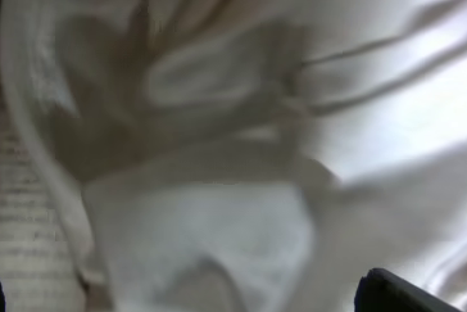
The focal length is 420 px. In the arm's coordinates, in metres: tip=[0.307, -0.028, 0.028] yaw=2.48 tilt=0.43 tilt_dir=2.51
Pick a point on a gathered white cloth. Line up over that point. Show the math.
Gathered white cloth: at (294, 77)
Where the gripper would land: (132, 217)
Gap right in the image: about 0.052 m
Gap up in the image: about 0.036 m
Image right, in the arm's axes = (cos(yaw), sin(yaw)) = (cos(2.48), sin(2.48)) = (-0.789, 0.614)
Image up, in the arm's axes = (-sin(yaw), cos(yaw)) = (-0.614, -0.789)
Move = gap right * image right + gap up * image up = 0.052 * (-0.789, 0.614) + 0.036 * (-0.614, -0.789) = (-0.063, 0.004) m
New position = tip + move = (0.307, -0.028) + (-0.063, 0.004) = (0.244, -0.024) m
Distance to move = sqrt((-0.063)^2 + 0.004^2) = 0.063 m
Already lined up (within 0.02 m)? 0.063 >= 0.02, so no
